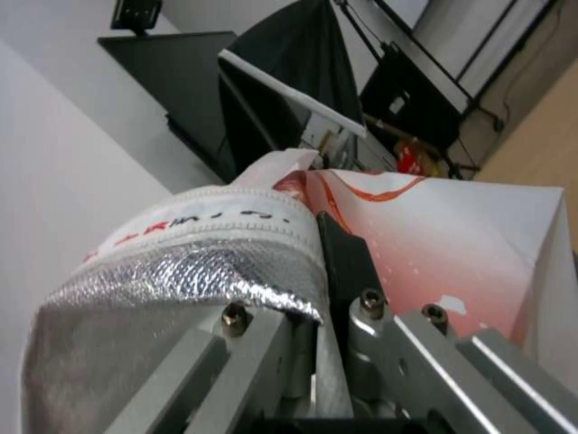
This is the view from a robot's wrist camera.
Which is nearest the camera out of pixel 551,31 and pixel 253,80? Reply in plain English.
Answer:
That would be pixel 253,80.
nearer the camera? pixel 328,80 or pixel 409,37
Reply in plain English.
Answer:
That would be pixel 328,80.
Need to know if pixel 84,158 is further from the camera than pixel 556,37.
Answer:
no
What's the distance to pixel 193,162 from the camera position? I need it in m. Reply in plain English.
Answer:
1.07 m from the camera.
Report the point-to-point distance between pixel 551,31 and pixel 409,37. I need it in m. Reply in plain English.
Answer:
They're about 1.02 m apart.
Measure the straight-line distance from pixel 193,162 to pixel 253,80. I need it in m. Reply in plain English.
Answer:
The distance is about 0.39 m.
